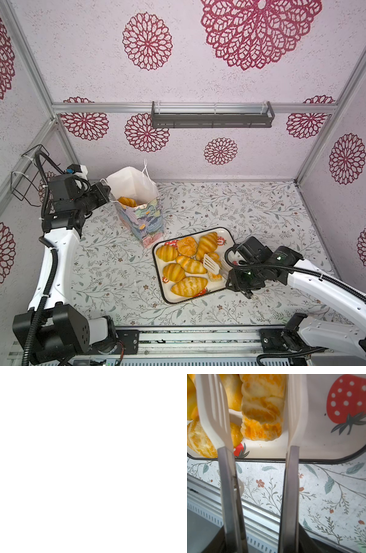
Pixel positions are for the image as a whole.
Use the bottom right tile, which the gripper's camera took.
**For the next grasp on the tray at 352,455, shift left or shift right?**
I'd say right.

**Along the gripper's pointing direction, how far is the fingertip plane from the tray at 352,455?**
5.3 centimetres in the pointing direction.

